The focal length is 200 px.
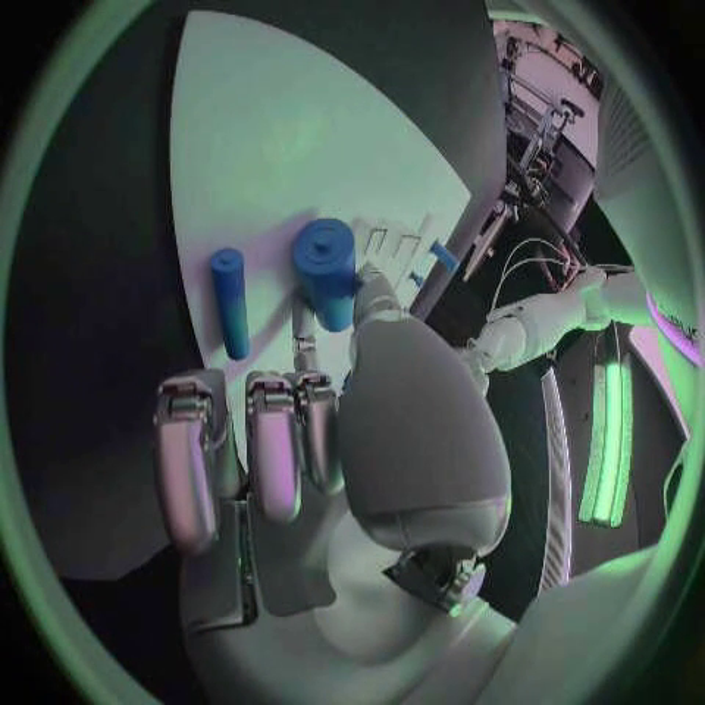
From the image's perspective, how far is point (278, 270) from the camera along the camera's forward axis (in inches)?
4.17

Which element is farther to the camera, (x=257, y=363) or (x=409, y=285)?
(x=409, y=285)

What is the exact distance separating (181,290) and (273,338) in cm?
7.3

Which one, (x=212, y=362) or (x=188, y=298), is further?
(x=212, y=362)

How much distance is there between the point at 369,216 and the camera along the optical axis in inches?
5.16

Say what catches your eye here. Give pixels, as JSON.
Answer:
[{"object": "short blue cylinder", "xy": [329, 268]}]

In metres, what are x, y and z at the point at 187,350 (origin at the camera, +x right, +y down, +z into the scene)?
(-0.090, 0.000, 0.090)

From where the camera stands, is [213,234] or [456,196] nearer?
[213,234]

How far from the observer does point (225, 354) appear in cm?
11.1

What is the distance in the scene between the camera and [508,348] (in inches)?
13.38

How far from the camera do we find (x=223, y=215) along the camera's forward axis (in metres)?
0.065

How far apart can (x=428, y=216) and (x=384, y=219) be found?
0.088 metres

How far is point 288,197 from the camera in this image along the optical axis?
0.082 meters

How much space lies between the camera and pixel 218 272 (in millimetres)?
66

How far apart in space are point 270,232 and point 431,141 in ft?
0.465

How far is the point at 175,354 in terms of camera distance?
8.4cm

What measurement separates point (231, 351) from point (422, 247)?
23.8 cm

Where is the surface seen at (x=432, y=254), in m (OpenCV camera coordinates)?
(0.136, -0.125, 0.292)
